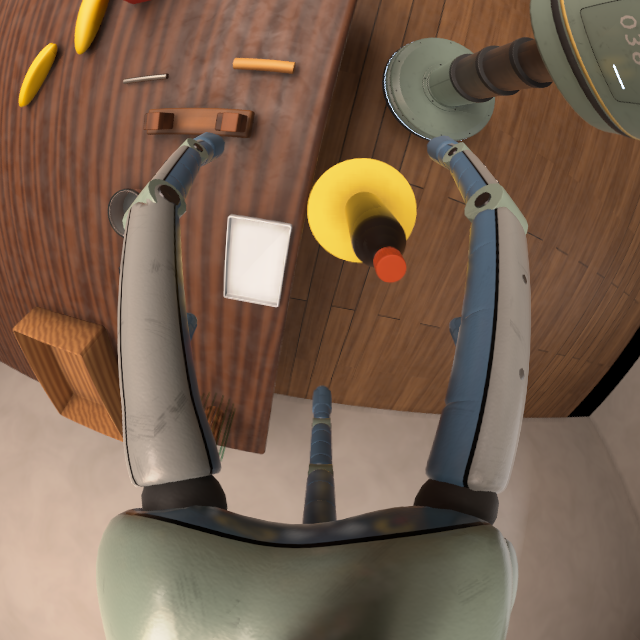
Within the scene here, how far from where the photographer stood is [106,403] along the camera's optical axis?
69.3 cm

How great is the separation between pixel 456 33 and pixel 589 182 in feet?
3.766

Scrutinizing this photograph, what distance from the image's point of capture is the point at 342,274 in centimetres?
150.2

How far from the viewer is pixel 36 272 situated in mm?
558

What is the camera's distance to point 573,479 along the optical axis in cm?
170.8

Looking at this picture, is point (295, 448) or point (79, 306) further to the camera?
point (295, 448)

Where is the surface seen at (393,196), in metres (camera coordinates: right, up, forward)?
(0.131, 0.220, 0.467)

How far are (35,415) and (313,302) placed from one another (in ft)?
7.227

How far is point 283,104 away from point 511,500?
262.8cm

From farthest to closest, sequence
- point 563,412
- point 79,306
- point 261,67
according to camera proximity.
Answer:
1. point 563,412
2. point 79,306
3. point 261,67

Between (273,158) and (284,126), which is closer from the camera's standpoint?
(284,126)

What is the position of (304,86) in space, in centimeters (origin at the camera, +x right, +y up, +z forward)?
(-2.5, 38.1, 36.0)

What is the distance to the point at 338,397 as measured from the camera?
2.087 meters

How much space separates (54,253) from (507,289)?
91.3 cm

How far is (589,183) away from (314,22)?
1825mm

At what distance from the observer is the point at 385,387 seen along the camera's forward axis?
2013 mm

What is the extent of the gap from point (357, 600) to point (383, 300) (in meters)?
1.614

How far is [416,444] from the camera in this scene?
193.6cm

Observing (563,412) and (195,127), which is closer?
(195,127)

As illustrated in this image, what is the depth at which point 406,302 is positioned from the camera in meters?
1.589

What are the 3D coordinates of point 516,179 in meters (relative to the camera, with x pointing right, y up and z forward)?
(1.021, 0.730, 1.121)

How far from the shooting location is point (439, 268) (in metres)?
1.455

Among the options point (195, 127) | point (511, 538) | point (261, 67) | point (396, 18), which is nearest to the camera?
point (261, 67)
